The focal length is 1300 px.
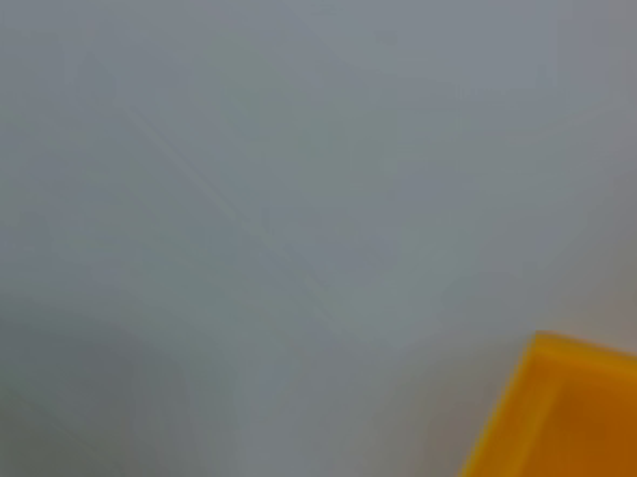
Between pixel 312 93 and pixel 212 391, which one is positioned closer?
pixel 312 93

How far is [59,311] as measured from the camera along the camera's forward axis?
1.253ft

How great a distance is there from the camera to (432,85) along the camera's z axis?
0.290m

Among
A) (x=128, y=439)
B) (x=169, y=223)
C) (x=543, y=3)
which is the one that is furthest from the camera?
(x=128, y=439)

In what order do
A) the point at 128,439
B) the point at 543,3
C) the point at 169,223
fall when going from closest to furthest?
the point at 543,3, the point at 169,223, the point at 128,439

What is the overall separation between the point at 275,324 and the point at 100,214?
55 millimetres

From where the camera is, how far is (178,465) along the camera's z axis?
1.289 ft

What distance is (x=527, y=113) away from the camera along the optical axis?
11.14 inches

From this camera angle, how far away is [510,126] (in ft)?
0.940

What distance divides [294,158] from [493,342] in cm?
6.6

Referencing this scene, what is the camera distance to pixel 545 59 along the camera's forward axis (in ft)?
0.902

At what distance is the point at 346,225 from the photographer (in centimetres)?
32.0

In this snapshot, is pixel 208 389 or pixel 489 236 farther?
pixel 208 389

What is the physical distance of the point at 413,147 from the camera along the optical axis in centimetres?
30.1

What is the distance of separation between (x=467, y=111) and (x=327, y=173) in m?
0.042

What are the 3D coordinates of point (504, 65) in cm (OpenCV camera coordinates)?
(4.0, -3.7, 28.0)

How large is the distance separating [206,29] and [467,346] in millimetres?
98

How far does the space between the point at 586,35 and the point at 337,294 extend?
9.8cm

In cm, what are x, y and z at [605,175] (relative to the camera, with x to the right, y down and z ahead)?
(6.2, -1.4, 28.2)

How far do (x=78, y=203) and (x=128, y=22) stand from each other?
0.059 metres

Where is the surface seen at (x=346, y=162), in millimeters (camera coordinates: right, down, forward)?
(7, -18, 311)

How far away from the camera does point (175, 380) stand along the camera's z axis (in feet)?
1.229

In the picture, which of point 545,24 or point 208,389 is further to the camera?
point 208,389
